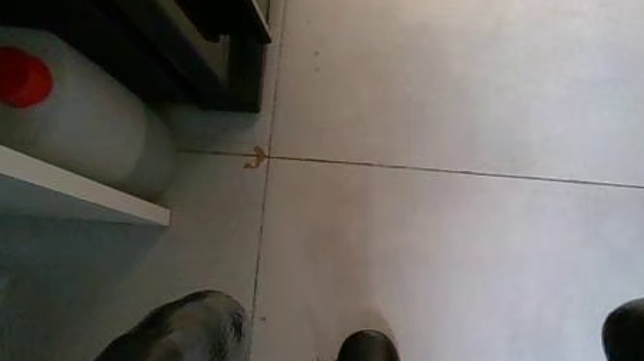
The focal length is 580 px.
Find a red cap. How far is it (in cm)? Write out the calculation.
Position in the image: (16, 76)
Edges: (2, 103), (27, 53)
Span in the image = √((27 − 2)² + (103 − 53)²) = 56 px
Real span ≈ 4.1 cm
Depth = focal length × real span / span in the image = 580 × 4.1 / 56 = 42.5 cm
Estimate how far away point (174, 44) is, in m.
0.486
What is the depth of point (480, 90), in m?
0.649
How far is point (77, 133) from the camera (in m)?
0.484
